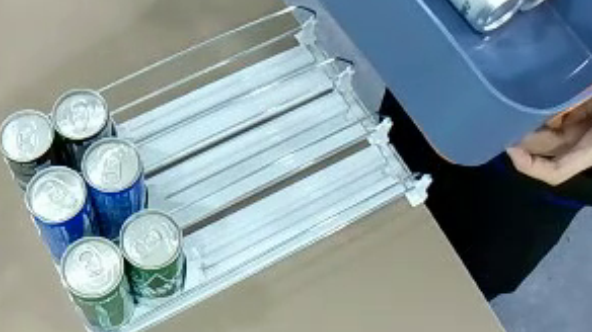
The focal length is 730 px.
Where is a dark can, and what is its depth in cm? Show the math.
Location: (92, 262)
Edge pixels: (69, 291), (124, 277)
Apparent size = √((124 - 69)² + (291 - 277)²) = 57 px
True size ≈ 4.6 cm
Distance from the camera = focal length · true size / apparent size = 730 · 4.6 / 57 = 58.9 cm
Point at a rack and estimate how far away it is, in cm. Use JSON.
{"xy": [266, 158], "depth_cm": 77.2}
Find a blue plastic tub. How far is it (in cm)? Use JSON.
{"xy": [475, 90], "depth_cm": 42.6}
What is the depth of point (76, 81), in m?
0.805
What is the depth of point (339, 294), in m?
0.722
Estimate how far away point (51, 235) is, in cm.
62.9
